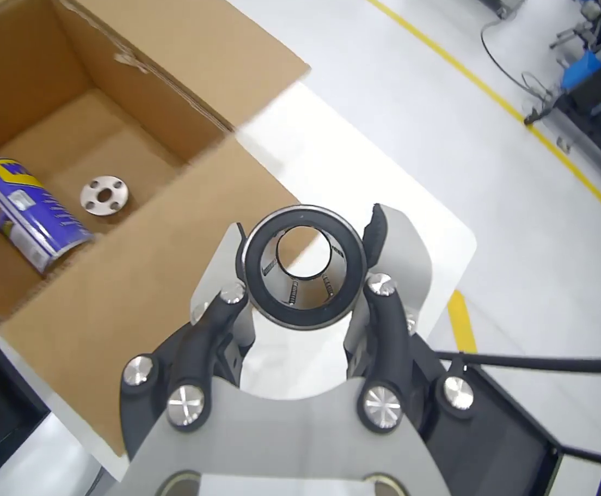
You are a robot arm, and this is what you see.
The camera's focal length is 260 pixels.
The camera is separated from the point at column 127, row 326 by 7.3 inches.
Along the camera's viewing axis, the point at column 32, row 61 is 11.1 inches out.
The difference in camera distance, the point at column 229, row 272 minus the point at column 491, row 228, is -48.9 inches.
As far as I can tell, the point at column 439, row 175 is 53.5 inches from the camera.
